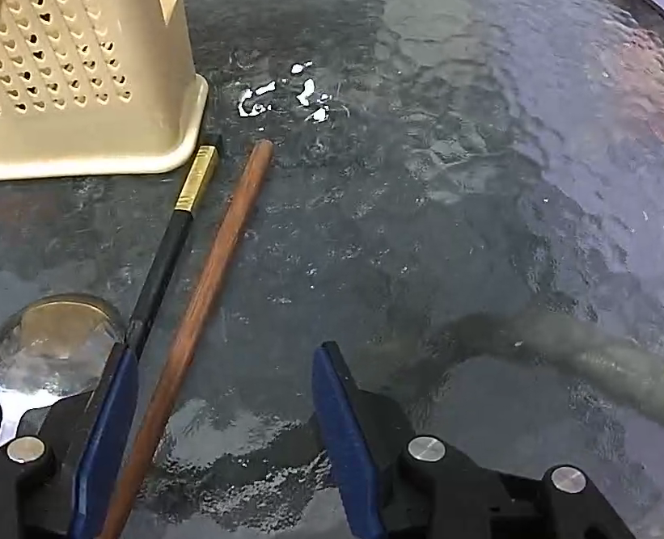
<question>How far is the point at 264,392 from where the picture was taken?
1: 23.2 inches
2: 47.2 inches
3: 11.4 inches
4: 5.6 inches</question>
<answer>4</answer>
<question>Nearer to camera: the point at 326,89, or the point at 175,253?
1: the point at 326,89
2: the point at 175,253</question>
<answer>2</answer>
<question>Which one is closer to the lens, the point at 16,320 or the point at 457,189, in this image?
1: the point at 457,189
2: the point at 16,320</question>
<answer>2</answer>
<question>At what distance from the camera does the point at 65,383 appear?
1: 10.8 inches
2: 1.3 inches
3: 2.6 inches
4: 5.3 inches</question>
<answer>4</answer>
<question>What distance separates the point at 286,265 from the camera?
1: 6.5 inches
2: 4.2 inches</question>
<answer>1</answer>
